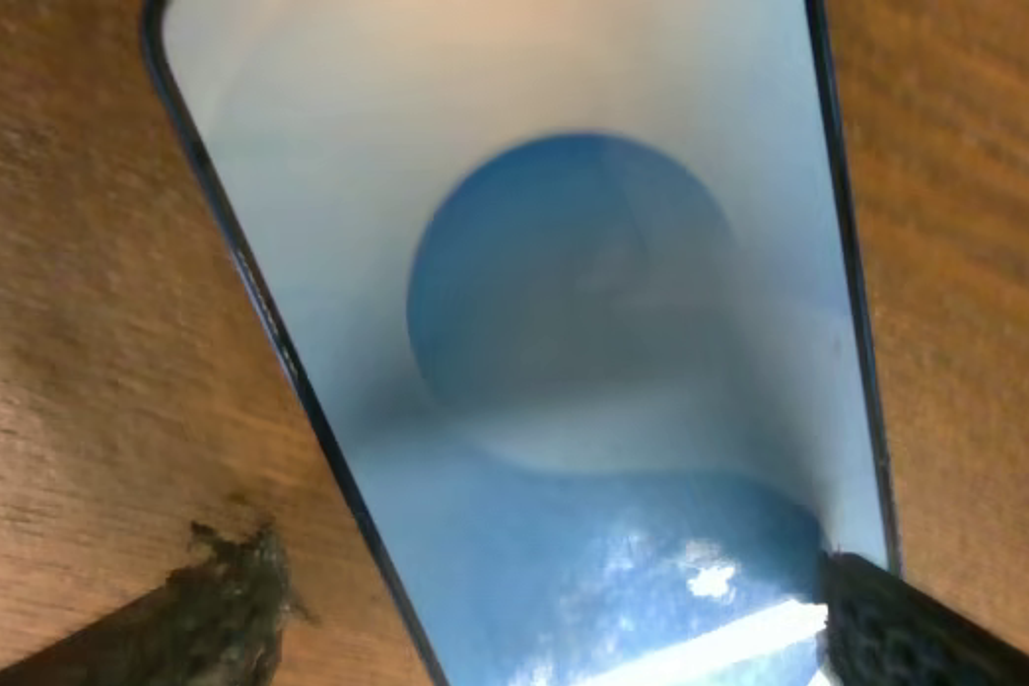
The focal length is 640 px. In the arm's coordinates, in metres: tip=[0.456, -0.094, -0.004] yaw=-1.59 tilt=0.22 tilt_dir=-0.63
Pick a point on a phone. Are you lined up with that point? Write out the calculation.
Phone: pixel (527, 184)
Going straight down, the gripper lands at: (550, 560)
Gap right in the picture ~ -0.003 m
Gap up in the picture ~ 0.057 m
Picture right, in the arm's axes = (cos(yaw), sin(yaw)) = (cos(-1.59), sin(-1.59)) = (-0.019, -1.000)
Picture up, in the arm's axes = (-sin(yaw), cos(yaw)) = (1.000, -0.019)
Move = gap right * picture right + gap up * picture up = -0.003 * (-0.019, -1.000) + 0.057 * (1.000, -0.019) = (0.057, 0.002) m
Target = tip + move = (0.456, -0.094) + (0.057, 0.002) = (0.513, -0.092) m
Distance to move = sqrt(0.057**2 + 0.002**2) = 0.057 m
Lined up (within 0.02 m)? 0.057 >= 0.02, so no
